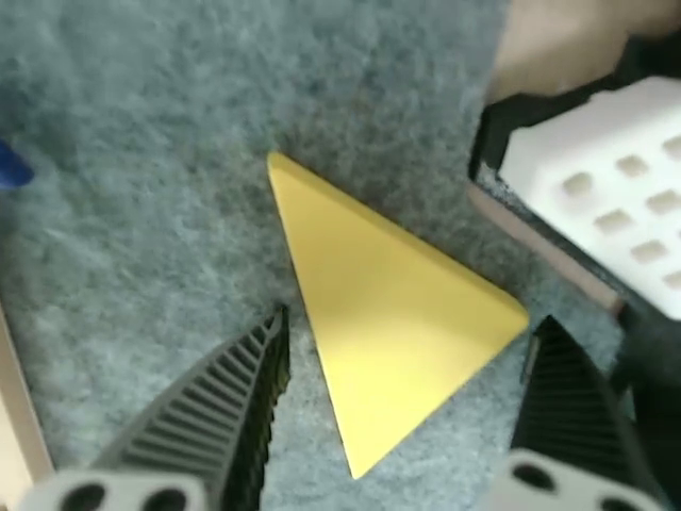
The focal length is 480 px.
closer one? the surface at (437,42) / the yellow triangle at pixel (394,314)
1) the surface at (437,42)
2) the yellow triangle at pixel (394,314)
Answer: 1
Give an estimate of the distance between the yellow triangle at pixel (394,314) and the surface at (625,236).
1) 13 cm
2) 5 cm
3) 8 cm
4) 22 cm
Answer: 2
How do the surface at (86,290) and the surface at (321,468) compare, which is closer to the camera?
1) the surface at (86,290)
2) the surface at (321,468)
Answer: 1
